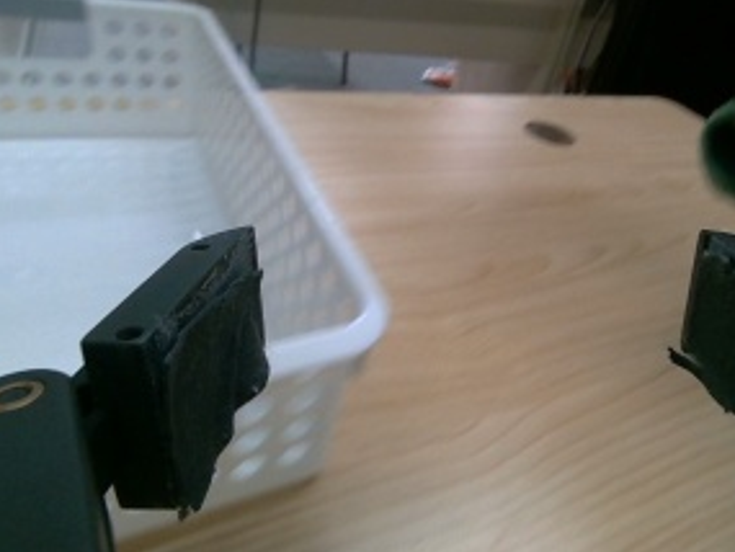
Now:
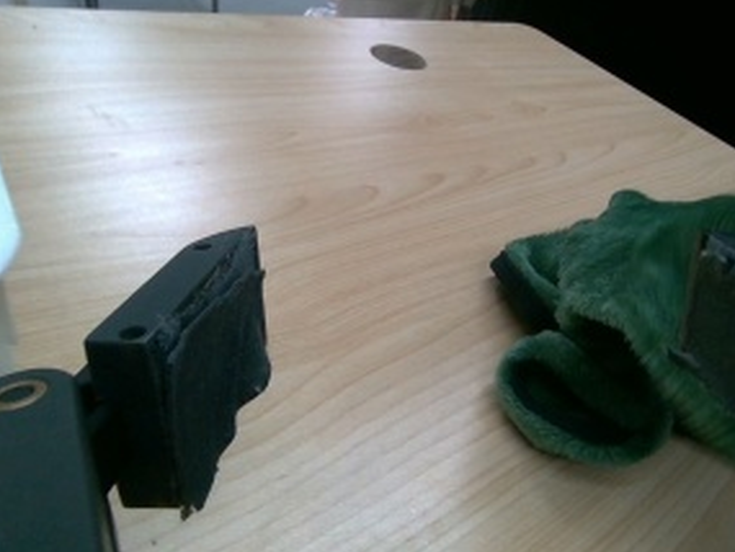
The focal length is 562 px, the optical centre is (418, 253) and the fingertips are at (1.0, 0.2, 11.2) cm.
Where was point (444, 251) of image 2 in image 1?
[615, 319]
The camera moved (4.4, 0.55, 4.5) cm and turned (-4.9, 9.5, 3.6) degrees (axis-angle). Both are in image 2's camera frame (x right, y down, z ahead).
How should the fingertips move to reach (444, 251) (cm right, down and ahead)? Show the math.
Match in image 1: (615, 319)
Lens distortion: small
Corrected for the turn = (615, 319) rotated by (4.9, -9.5, -3.6) degrees = (517, 260)
Disparity in x = 517 - 444 = 73 px
Pixels from centre = 517 - 418 = 99 px
Depth = (focal length * move right - pixels from centre * move ahead) / disparity = (562 * 4.4 - 99 * 4.5) / 73 = (2472.8 - 445.5) / 73 = 2027.3 / 73 = 27.8 cm
Right of the camera = (x - centre x) * depth / focal length = (444 - 418) * 27.8 / 562 = 1.3 cm
Down from the camera = (y - centre y) * depth / focal length = (251 - 253) * 27.8 / 562 = -0.1 cm
Offset = (right, down, depth) - fingertips = (1.3, -0.1, 27.8) - (1.0, 0.2, 11.2) = (0.3, -0.3, 16.6) cm
Is that point where the fingertips would close? no
